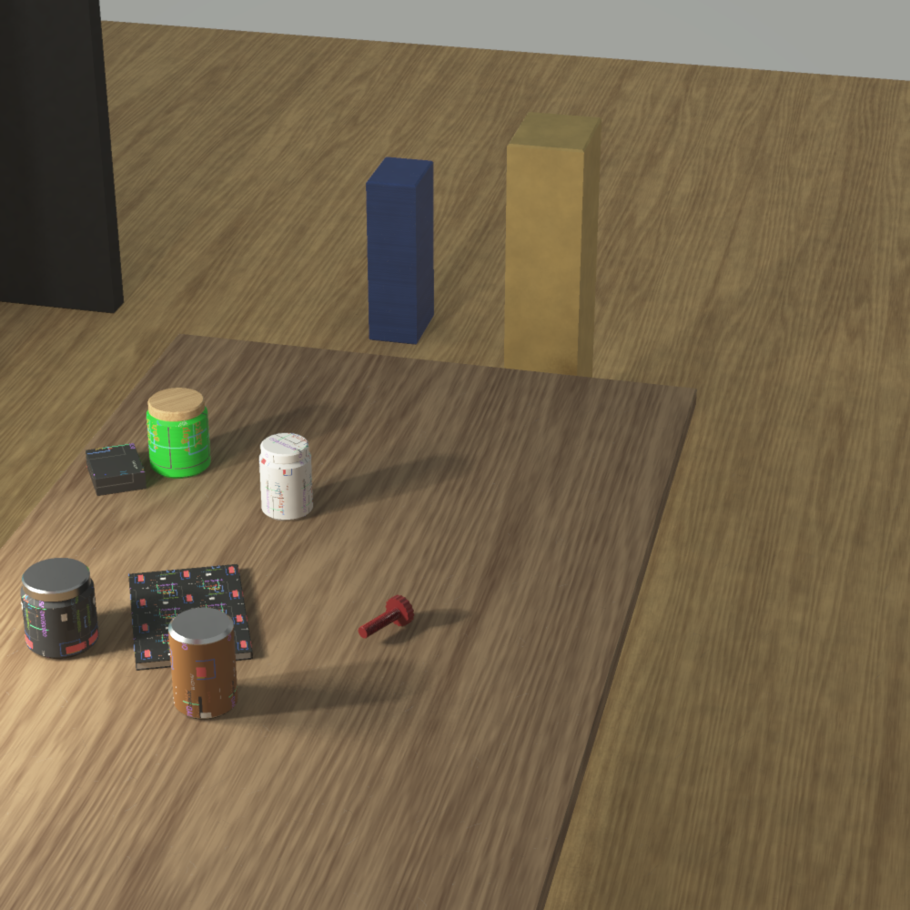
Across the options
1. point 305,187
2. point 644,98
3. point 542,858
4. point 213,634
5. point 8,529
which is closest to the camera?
point 542,858

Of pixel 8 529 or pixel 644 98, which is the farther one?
pixel 644 98

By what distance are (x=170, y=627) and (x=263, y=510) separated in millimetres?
453

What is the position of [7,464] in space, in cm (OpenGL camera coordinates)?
(-95.8, -2.0, -449.0)

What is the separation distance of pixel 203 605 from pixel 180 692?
22.0 centimetres

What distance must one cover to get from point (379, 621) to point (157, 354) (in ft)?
8.310

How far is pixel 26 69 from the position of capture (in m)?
4.903

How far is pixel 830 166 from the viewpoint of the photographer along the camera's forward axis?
6.063m

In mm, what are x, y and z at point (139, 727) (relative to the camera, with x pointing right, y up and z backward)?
(-360, -311, -2396)

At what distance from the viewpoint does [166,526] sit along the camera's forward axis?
9.163 feet

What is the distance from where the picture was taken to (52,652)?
2.507m

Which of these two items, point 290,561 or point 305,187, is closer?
point 290,561

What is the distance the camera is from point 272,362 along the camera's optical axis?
3228 mm

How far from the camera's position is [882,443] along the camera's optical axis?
180.21 inches

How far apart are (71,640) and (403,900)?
1.950 ft

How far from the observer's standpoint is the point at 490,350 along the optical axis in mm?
4984

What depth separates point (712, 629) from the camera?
3.932 m
